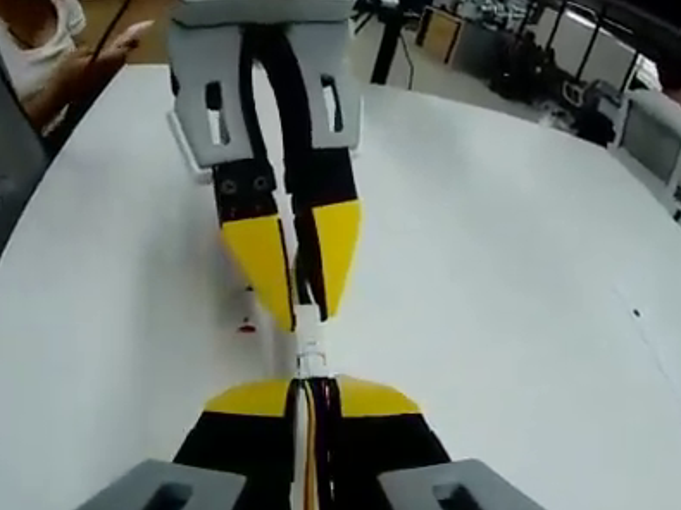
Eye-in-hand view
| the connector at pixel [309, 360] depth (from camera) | 13.7 cm |
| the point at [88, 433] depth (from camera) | 13.4 cm |
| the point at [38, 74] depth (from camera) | 44.4 cm |
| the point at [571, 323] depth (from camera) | 28.3 cm |
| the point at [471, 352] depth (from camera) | 23.7 cm |
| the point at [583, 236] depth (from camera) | 40.4 cm |
